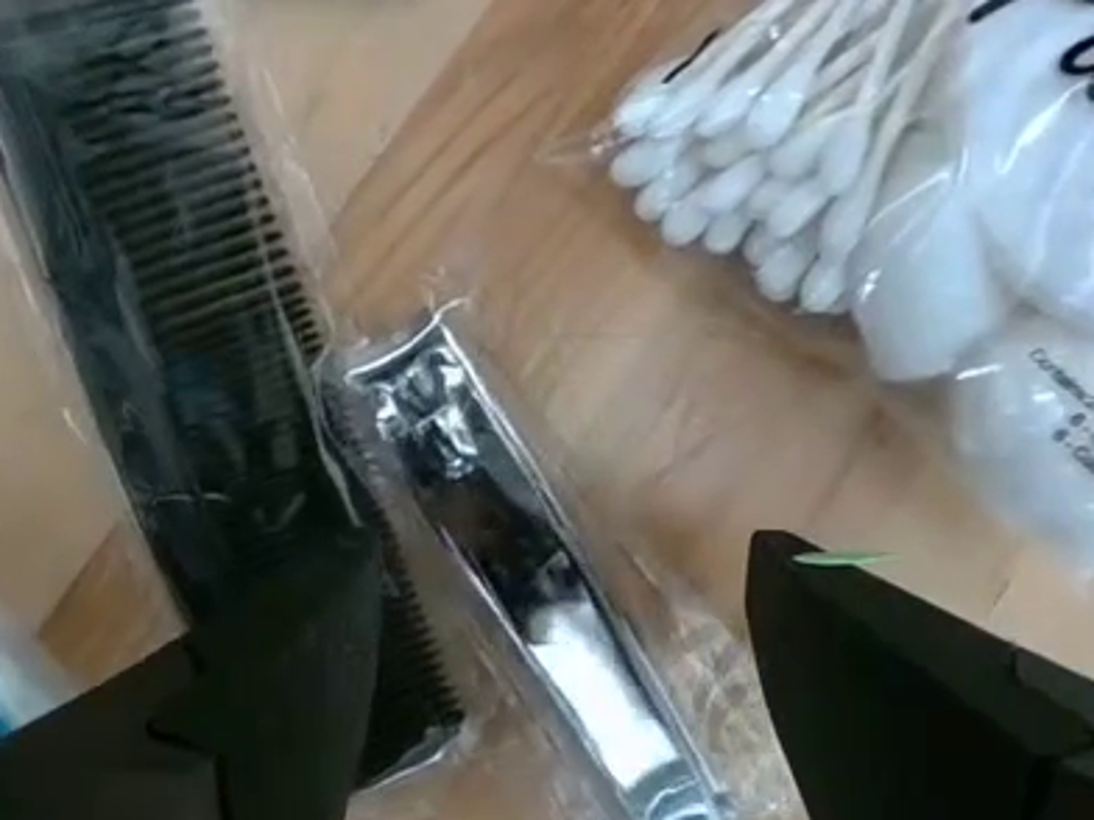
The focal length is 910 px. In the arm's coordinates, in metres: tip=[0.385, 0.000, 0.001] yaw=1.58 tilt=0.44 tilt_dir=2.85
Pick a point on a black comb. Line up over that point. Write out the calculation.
Black comb: pixel (191, 324)
Spot straight below the gripper: (555, 559)
Error right in the picture ≈ -0.047 m
Error up in the picture ≈ 0.029 m
Picture right, in the arm's axes = (cos(yaw), sin(yaw)) = (cos(1.58), sin(1.58)) = (-0.009, 1.000)
Picture up, in the arm's axes = (-sin(yaw), cos(yaw)) = (-1.000, -0.009)
Move = error right × picture right + error up × picture up = -0.047 × (-0.009, 1.000) + 0.029 × (-1.000, -0.009) = (-0.029, -0.047) m
Target = tip + move = (0.385, 0.000) + (-0.029, -0.047) = (0.356, -0.047) m
Length of the move = √((-0.029)² + (-0.047)²) = 0.055 m
Lined up before the move (within 0.02 m)? 0.055 ≥ 0.02, so no
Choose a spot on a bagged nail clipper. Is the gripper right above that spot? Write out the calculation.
Bagged nail clipper: pixel (523, 589)
Spot straight below the gripper: (555, 559)
Error right in the picture ≈ -0.004 m
Error up in the picture ≈ -0.004 m
Picture right, in the arm's axes = (cos(yaw), sin(yaw)) = (cos(1.58), sin(1.58)) = (-0.009, 1.000)
Picture up, in the arm's axes = (-sin(yaw), cos(yaw)) = (-1.000, -0.009)
Move = error right × picture right + error up × picture up = -0.004 × (-0.009, 1.000) + (-0.004) × (-1.000, -0.009) = (0.004, -0.004) m
Target = tip + move = (0.385, 0.000) + (0.004, -0.004) = (0.389, -0.004) m
Length of the move = √(0.004² + (-0.004)²) = 0.006 m
Lined up (within 0.02 m)? 0.006 < 0.02, so yes
